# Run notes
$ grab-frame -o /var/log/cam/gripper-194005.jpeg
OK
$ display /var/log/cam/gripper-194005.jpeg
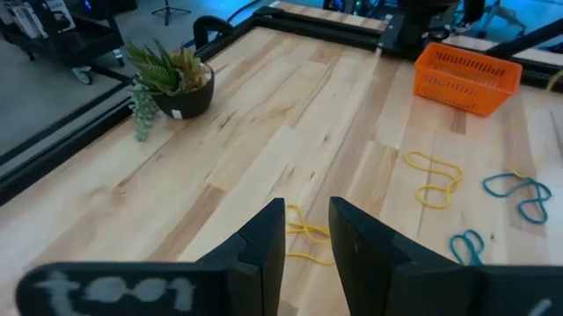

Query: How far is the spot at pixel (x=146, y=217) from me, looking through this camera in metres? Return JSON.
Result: {"result_m": 0.326}
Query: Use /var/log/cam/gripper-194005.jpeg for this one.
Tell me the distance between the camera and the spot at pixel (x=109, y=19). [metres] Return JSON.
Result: {"result_m": 2.128}
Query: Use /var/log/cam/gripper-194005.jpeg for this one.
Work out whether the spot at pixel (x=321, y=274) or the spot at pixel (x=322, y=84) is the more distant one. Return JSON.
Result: {"result": "spot at pixel (x=322, y=84)"}
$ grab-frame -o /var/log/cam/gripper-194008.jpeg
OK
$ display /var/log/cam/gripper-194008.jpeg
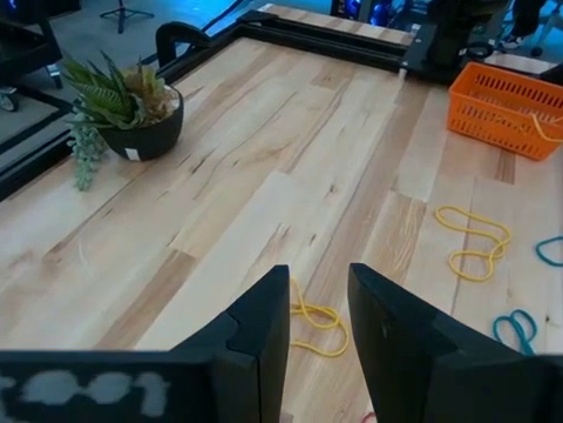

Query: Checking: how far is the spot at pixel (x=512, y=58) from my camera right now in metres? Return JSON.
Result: {"result_m": 0.702}
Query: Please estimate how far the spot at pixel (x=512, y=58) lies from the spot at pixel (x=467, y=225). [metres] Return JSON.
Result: {"result_m": 0.492}
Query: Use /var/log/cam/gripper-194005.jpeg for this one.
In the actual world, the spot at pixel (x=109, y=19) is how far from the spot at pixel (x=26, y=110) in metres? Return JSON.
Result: {"result_m": 0.870}
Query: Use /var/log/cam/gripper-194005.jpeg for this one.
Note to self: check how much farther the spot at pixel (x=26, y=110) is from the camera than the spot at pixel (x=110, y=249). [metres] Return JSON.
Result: {"result_m": 1.534}
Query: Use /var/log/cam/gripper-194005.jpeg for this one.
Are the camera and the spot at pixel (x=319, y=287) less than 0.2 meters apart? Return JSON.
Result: {"result": false}
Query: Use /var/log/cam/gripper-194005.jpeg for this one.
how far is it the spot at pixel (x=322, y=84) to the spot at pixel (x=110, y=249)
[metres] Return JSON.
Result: {"result_m": 0.420}
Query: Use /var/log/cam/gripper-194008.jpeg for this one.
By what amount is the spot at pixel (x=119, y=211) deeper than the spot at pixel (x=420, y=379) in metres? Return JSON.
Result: {"result_m": 0.328}
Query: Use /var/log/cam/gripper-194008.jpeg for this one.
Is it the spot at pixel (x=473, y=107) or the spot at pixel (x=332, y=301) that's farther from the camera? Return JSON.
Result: {"result": "spot at pixel (x=473, y=107)"}
